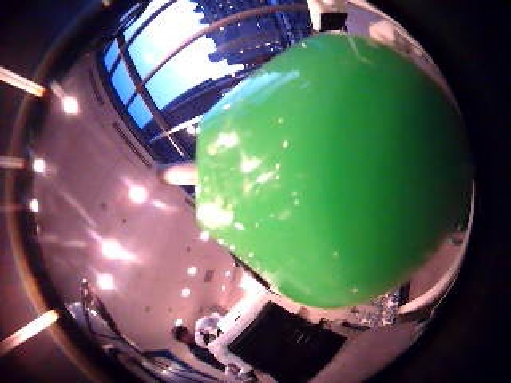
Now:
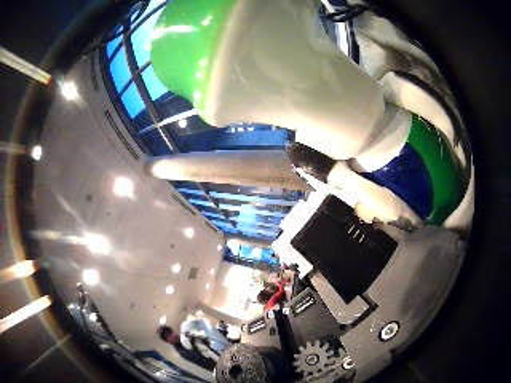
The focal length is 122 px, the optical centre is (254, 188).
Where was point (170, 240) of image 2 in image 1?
[185, 243]
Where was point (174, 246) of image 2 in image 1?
[190, 249]
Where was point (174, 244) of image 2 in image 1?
[190, 248]
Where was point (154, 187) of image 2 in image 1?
[167, 193]
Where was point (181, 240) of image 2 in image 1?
[196, 243]
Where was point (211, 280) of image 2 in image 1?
[227, 281]
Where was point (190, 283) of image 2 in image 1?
[206, 285]
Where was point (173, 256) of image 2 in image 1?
[188, 259]
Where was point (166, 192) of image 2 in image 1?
[180, 197]
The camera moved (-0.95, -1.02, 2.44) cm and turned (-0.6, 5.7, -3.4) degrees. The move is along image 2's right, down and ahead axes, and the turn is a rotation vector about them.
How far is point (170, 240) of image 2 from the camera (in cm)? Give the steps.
Match in image 1: (185, 243)
Lens distortion: too large to triangulate
Depth ≈ 330.4 cm
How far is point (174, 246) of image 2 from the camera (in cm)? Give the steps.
Match in image 1: (190, 249)
Lens distortion: too large to triangulate
Depth ≈ 345.2 cm
